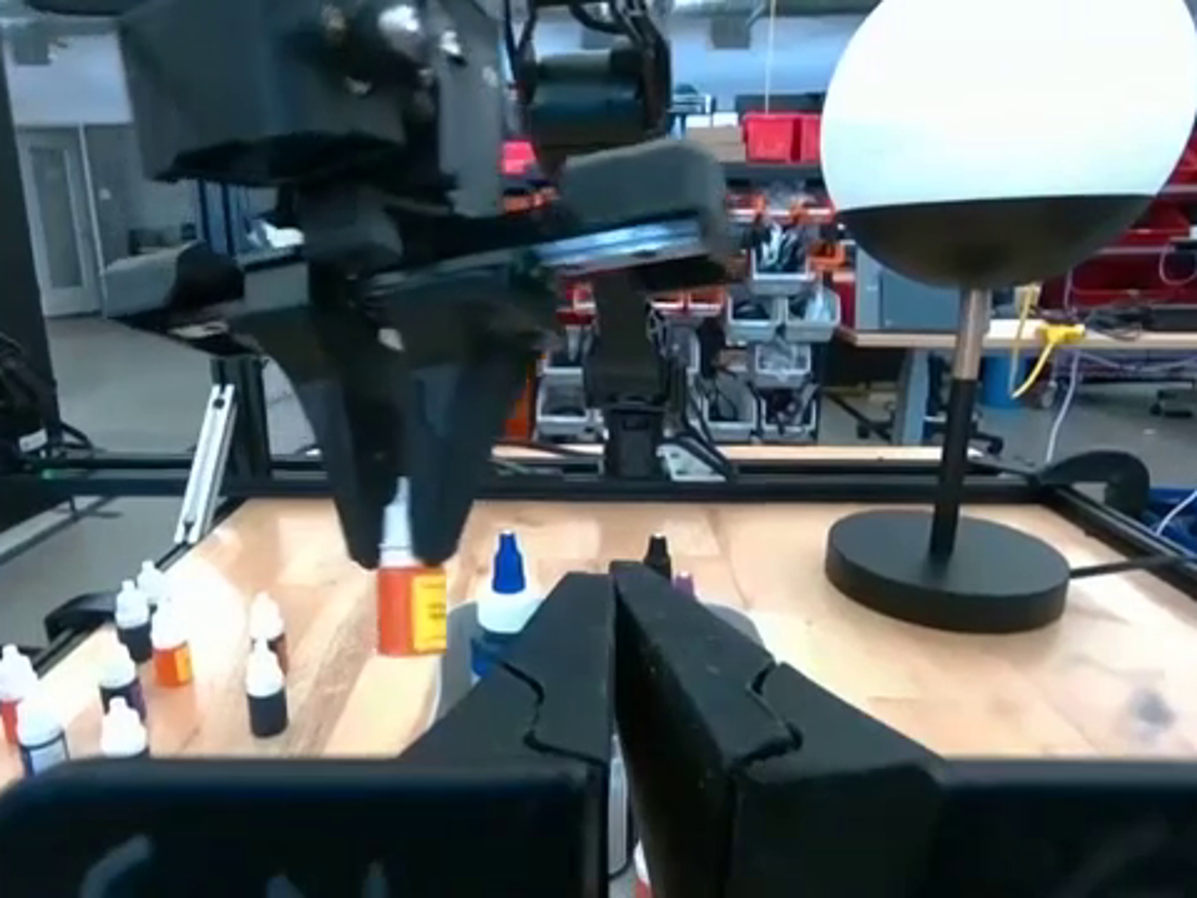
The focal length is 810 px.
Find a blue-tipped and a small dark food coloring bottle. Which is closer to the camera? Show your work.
Blue-tipped: at (507, 557), depth ≈ 32.8 cm
Small dark food coloring bottle: at (263, 677), depth ≈ 39.8 cm
Depths: 32.8 < 39.8
Closer: blue-tipped
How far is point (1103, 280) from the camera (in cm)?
362.8
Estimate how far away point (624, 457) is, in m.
0.736
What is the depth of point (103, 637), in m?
0.504
